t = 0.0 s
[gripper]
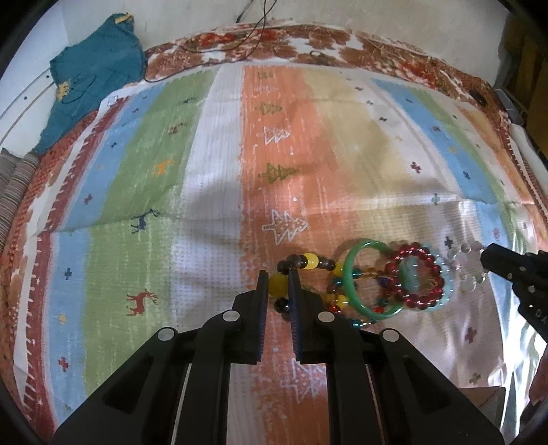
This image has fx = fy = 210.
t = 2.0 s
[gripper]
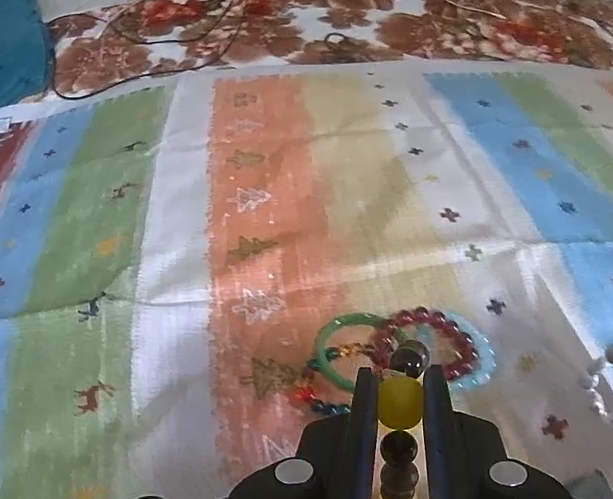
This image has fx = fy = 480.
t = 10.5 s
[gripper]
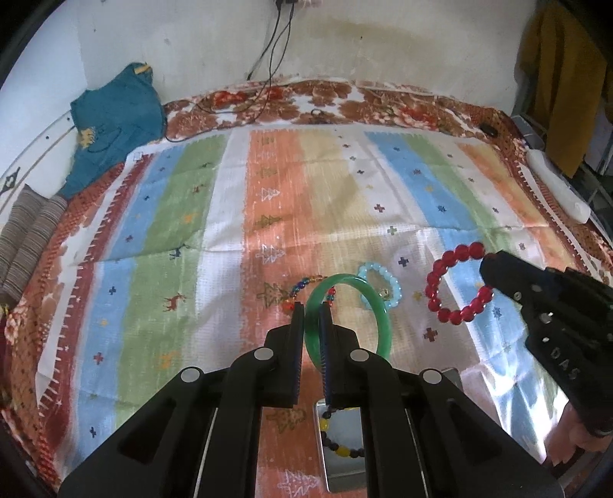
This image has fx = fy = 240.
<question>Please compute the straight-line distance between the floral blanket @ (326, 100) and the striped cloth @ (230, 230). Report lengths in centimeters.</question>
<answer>approximately 62.0 centimeters</answer>
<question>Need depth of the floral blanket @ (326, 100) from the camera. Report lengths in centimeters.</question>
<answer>approximately 68.9 centimeters</answer>
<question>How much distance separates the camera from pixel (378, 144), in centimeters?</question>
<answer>approximately 55.3 centimeters</answer>
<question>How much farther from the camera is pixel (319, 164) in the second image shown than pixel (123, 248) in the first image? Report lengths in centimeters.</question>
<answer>33.9 centimeters</answer>
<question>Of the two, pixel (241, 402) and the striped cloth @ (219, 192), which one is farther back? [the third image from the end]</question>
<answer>the striped cloth @ (219, 192)</answer>
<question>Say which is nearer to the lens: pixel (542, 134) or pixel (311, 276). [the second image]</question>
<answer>pixel (311, 276)</answer>
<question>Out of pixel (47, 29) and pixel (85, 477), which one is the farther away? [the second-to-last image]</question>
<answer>pixel (47, 29)</answer>
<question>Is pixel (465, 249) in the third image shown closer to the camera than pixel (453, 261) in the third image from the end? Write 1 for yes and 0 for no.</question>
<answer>1</answer>
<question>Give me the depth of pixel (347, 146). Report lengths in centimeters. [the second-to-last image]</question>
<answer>approximately 53.4 centimeters</answer>
